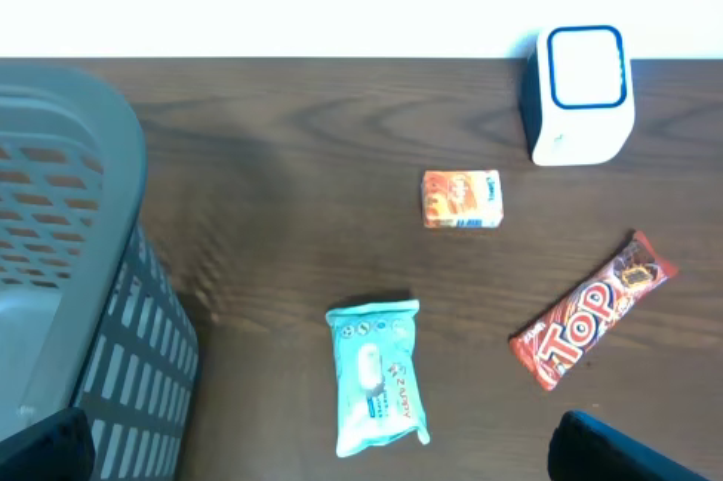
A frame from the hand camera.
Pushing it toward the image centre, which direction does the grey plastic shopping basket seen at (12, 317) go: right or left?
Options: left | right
right

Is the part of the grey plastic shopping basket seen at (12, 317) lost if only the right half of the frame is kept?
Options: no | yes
yes

